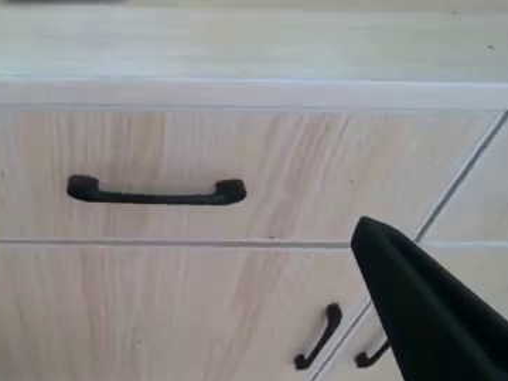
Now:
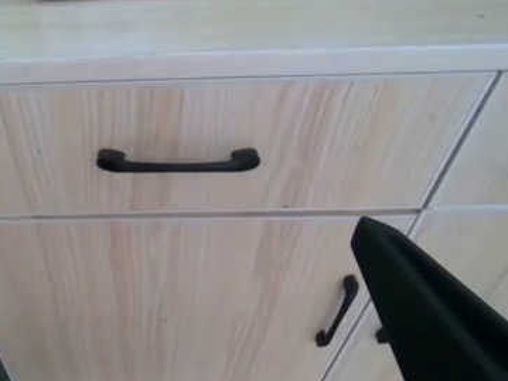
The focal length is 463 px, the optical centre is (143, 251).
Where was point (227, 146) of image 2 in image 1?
[211, 176]
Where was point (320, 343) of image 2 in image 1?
[299, 366]
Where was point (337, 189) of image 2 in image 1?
[326, 220]
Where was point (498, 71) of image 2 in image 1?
[507, 111]
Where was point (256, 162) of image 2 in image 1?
[242, 195]
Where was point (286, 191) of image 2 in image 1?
[272, 223]
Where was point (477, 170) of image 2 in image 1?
[473, 207]
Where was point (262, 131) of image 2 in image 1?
[250, 162]
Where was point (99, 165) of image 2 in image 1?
[70, 192]
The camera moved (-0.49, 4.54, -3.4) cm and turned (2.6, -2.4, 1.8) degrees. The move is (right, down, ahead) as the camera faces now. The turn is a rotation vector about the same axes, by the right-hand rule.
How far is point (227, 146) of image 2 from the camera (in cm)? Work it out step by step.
In image 1: (211, 176)
Lens distortion: small
With the camera's turn undone = (211, 176) rotated by (-2.6, 2.4, -1.8) degrees = (228, 195)
Parallax in y = 195 - 146 = 49 px
Pixels from centre = 195 - 251 = -56 px
Depth = (focal length * move down - pixels from centre * move ahead) / parallax = (463 * 4.54 - (-56) * (-3.4)) / 49 = (2102.02 - 190.4) / 49 = 1911.62 / 49 = 39.0 cm
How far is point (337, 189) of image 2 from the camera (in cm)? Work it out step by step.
In image 1: (326, 220)
Lens distortion: small
With the camera's turn undone = (326, 220) rotated by (-2.6, 2.4, -1.8) degrees = (348, 235)
Parallax in y = 235 - 189 = 46 px
Pixels from centre = 235 - 251 = -16 px
Depth = (focal length * move down - pixels from centre * move ahead) / parallax = (463 * 4.54 - (-16) * (-3.4)) / 46 = (2102.02 - 54.4) / 46 = 2047.62 / 46 = 44.5 cm
